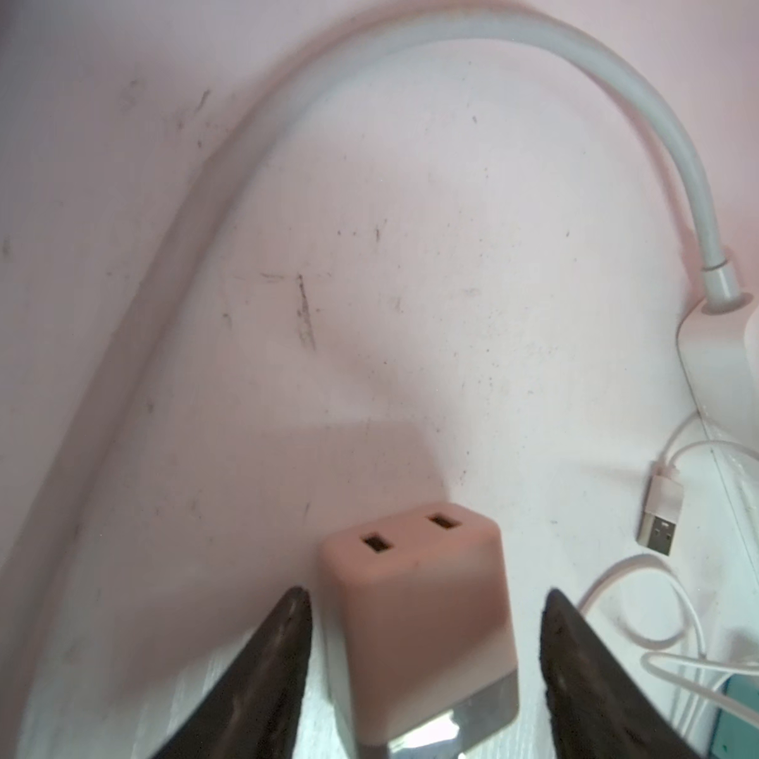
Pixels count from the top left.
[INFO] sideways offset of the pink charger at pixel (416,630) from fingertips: 0.1 cm to the left
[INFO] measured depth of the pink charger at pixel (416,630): 9.1 cm
